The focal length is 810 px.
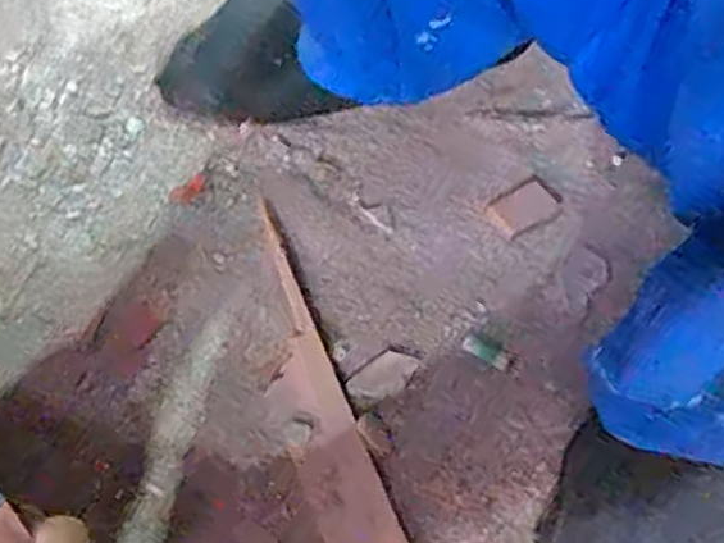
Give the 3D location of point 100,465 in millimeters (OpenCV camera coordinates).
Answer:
(-129, 96, 384)

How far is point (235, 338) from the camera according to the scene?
42.6cm

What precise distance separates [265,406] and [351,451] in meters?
0.048

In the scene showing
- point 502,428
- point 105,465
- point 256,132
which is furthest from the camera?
point 256,132

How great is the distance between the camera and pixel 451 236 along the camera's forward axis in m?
0.478

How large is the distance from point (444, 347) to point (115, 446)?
17.9 centimetres

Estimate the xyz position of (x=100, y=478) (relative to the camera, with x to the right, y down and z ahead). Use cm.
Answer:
(-12.8, 10.1, 38.1)

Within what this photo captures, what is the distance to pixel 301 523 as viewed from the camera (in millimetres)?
383

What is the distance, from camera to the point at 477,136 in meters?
0.513

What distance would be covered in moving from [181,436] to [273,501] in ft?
0.186

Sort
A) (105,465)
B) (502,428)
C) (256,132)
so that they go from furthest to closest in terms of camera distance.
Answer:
1. (256,132)
2. (502,428)
3. (105,465)

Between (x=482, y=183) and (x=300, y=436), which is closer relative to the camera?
(x=300, y=436)

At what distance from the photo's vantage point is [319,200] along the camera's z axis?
0.478 meters

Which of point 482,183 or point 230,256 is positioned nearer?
point 230,256

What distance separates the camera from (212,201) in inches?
18.46

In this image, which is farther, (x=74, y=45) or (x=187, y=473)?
(x=74, y=45)

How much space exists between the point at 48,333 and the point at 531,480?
0.851 ft

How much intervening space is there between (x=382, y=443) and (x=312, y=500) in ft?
0.153

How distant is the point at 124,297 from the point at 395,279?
14.9 cm

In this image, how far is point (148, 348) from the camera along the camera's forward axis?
0.419 metres

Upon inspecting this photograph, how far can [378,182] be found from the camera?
19.16 inches

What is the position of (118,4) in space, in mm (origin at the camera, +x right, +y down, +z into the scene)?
(-162, -178, 536)

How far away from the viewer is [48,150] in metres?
0.469
